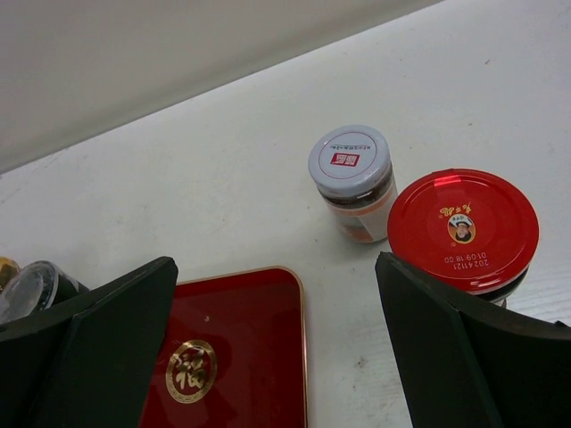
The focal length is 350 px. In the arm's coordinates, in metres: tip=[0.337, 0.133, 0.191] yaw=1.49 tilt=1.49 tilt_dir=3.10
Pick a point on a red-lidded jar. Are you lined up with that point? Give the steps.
Red-lidded jar: at (462, 225)
Where the gripper would land if it went straight down: (365, 353)
Gap right in the picture ~ 0.080 m
Gap up in the picture ~ 0.021 m
Picture right, in the arm's axes = (cos(yaw), sin(yaw)) = (cos(1.49), sin(1.49)) = (0.081, 0.997)
Picture up, in the arm's axes = (-sin(yaw), cos(yaw)) = (-0.997, 0.081)
Move = gap right * picture right + gap up * picture up = 0.080 * (0.081, 0.997) + 0.021 * (-0.997, 0.081) = (-0.014, 0.081) m
New position = tip + move = (0.337, 0.133) + (-0.014, 0.081) = (0.323, 0.214) m
Length of the move = sqrt((-0.014)**2 + 0.081**2) = 0.082 m
Lined up (within 0.02 m)? 0.082 >= 0.02, so no
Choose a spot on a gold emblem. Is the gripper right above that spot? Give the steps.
Gold emblem: at (191, 369)
Where the gripper would land if it went straight down: (365, 353)
Gap right in the picture ~ -0.162 m
Gap up in the picture ~ 0.000 m
Picture right, in the arm's axes = (cos(yaw), sin(yaw)) = (cos(1.49), sin(1.49)) = (0.081, 0.997)
Picture up, in the arm's axes = (-sin(yaw), cos(yaw)) = (-0.997, 0.081)
Move = gap right * picture right + gap up * picture up = -0.162 * (0.081, 0.997) + 0.000 * (-0.997, 0.081) = (-0.013, -0.162) m
New position = tip + move = (0.337, 0.133) + (-0.013, -0.162) = (0.324, -0.029) m
Length of the move = sqrt((-0.013)**2 + (-0.162)**2) = 0.163 m
Lined up (within 0.02 m)? 0.163 >= 0.02, so no
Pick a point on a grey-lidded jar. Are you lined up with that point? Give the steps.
Grey-lidded jar: at (350, 160)
Where the gripper would land if it went straight down: (365, 353)
Gap right in the picture ~ 0.026 m (as if seen from straight overhead; perspective puts the point's pixel left of the landing spot)
Gap up in the picture ~ 0.114 m
Picture right, in the arm's axes = (cos(yaw), sin(yaw)) = (cos(1.49), sin(1.49)) = (0.081, 0.997)
Picture up, in the arm's axes = (-sin(yaw), cos(yaw)) = (-0.997, 0.081)
Move = gap right * picture right + gap up * picture up = 0.026 * (0.081, 0.997) + 0.114 * (-0.997, 0.081) = (-0.112, 0.035) m
New position = tip + move = (0.337, 0.133) + (-0.112, 0.035) = (0.225, 0.168) m
Length of the move = sqrt((-0.112)**2 + 0.035**2) = 0.117 m
Lined up (within 0.02 m)? 0.117 >= 0.02, so no
